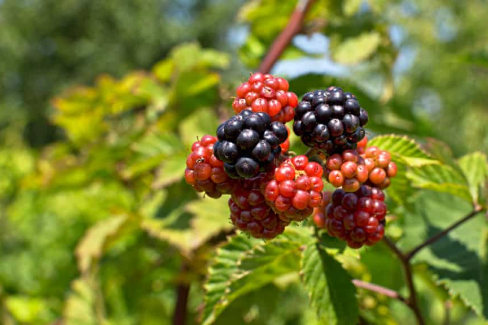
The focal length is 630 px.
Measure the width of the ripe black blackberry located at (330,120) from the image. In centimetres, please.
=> ~1.8 cm
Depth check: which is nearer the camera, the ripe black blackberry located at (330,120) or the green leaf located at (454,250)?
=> the ripe black blackberry
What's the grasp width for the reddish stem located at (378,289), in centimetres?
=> ~0.2 cm
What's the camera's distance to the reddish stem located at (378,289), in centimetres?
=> ~20.2 cm
